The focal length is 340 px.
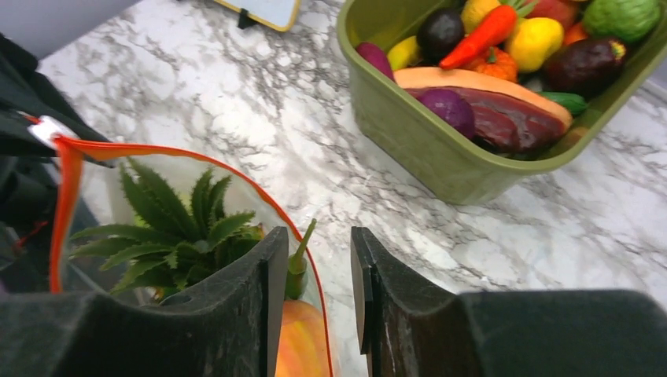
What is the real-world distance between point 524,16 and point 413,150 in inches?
10.58

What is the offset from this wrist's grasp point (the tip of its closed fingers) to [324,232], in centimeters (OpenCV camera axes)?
(-0.8, 3.6, 29.5)

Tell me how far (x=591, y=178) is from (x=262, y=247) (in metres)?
0.513

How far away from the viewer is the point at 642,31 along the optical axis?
15.75 inches

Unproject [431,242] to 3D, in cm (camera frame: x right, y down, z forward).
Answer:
(12.2, 6.6, 43.6)

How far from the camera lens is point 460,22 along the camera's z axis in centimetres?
42.8

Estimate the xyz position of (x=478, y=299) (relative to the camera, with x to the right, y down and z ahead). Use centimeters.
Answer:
(1.4, 1.1, 3.4)

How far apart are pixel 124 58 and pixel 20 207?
283mm

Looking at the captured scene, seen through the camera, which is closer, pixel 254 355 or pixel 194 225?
pixel 254 355

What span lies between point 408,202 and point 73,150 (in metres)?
0.373

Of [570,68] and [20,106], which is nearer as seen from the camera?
[20,106]

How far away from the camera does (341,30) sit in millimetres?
349

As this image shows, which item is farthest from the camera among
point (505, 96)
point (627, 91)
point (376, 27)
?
point (376, 27)

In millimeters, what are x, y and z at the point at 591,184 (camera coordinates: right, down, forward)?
(349, -8, 460)

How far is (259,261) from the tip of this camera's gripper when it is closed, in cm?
5.1

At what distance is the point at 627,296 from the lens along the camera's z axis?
34 millimetres

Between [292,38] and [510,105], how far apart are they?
1.186ft

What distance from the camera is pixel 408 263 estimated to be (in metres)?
0.427

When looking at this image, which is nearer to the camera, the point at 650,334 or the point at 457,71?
the point at 650,334

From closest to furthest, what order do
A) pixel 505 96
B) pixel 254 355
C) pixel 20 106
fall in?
pixel 254 355 < pixel 20 106 < pixel 505 96

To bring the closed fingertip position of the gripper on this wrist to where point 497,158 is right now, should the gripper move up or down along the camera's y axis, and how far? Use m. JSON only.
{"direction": "up", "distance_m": 0.046}

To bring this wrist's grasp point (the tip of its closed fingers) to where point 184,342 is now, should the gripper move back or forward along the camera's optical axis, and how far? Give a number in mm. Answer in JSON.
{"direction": "back", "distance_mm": 101}

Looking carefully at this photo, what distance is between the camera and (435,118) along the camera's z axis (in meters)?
0.307

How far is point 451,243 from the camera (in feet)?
1.427

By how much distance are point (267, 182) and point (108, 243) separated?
30.4 centimetres

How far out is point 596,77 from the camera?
1.328 feet

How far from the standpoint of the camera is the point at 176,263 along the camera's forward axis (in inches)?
6.64
